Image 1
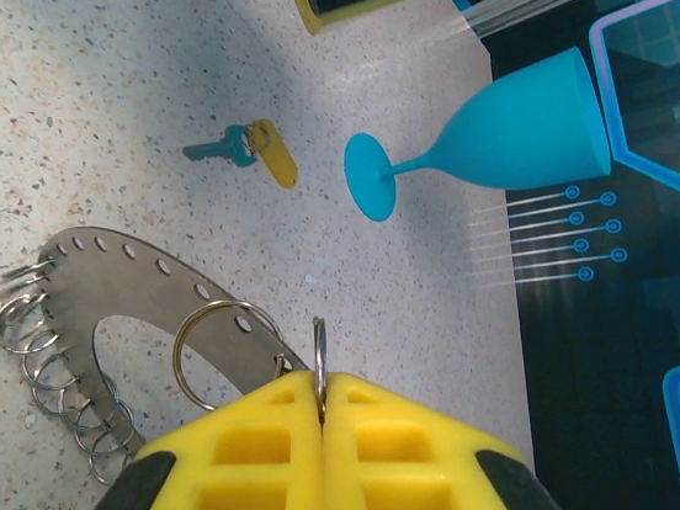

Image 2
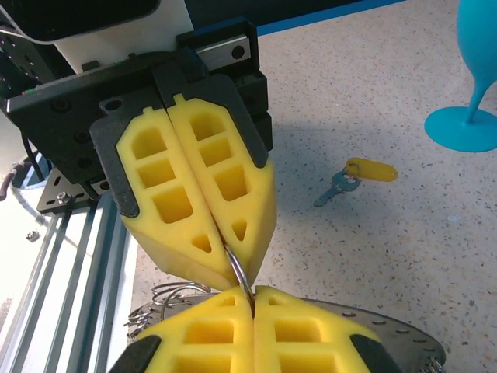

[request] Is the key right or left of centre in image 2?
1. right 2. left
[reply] 1
